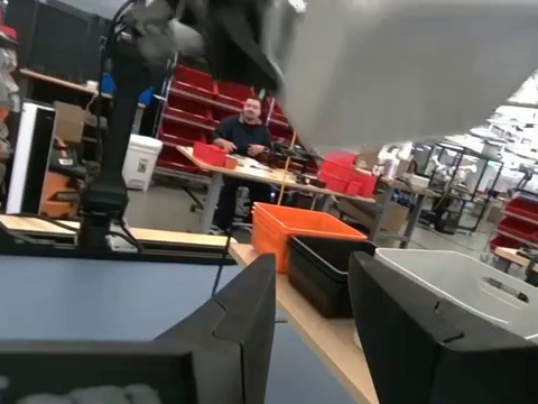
The gripper must shift which way to line up with the black basket at x=315, y=286, left or right? right
Please estimate how far the black basket at x=315, y=286 lies ahead of the gripper tips along its pointing axis. 0.260 meters
How far is the black basket at x=315, y=286 from the tool's pointing line, up or down, in the wrist camera image? down 0.180 meters
